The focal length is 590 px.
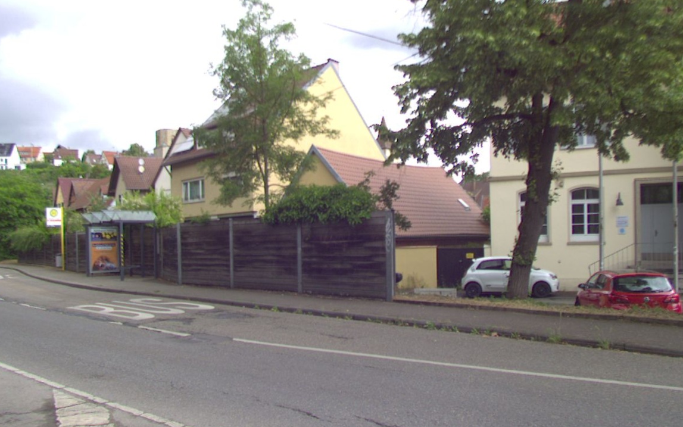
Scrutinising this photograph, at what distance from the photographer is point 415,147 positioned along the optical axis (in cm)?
1545

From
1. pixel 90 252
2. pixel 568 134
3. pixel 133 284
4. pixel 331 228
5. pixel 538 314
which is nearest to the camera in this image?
pixel 538 314

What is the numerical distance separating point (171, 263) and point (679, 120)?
1579 cm

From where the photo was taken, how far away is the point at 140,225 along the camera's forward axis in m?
24.5

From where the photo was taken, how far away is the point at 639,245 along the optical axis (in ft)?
77.5

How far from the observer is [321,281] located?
1522 cm

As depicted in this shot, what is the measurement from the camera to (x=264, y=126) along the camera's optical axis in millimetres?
17575

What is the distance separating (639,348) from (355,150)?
32.6 meters

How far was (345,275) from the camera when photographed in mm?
14624

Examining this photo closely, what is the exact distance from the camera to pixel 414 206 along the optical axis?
32413mm

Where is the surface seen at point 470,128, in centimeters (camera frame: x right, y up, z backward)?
(383, 246, -1814)

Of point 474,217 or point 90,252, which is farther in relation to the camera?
point 474,217

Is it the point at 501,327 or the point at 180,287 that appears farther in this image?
the point at 180,287

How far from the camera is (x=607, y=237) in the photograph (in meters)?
24.1

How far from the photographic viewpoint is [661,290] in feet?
45.6

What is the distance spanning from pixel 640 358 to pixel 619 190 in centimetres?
1805

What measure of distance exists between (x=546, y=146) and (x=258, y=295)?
9.06 m

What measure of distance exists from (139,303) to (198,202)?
22.4 m

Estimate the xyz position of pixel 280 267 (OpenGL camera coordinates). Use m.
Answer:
(-1.69, -1.44, -16.23)

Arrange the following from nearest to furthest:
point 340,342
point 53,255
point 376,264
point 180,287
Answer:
point 340,342 < point 376,264 < point 180,287 < point 53,255

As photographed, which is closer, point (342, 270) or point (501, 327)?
point (501, 327)

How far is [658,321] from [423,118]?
7799mm

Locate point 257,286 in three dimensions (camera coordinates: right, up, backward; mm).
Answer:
(-2435, -2038, -16939)
